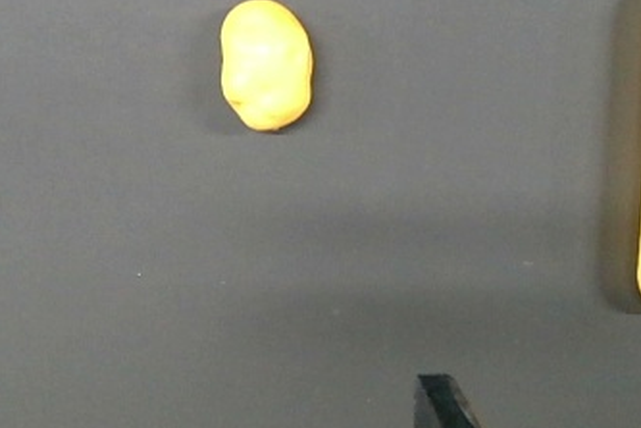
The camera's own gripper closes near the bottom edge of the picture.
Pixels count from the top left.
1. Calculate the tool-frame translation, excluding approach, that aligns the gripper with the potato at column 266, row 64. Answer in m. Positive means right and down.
[0.023, -0.085]
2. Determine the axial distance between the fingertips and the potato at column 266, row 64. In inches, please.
14.3
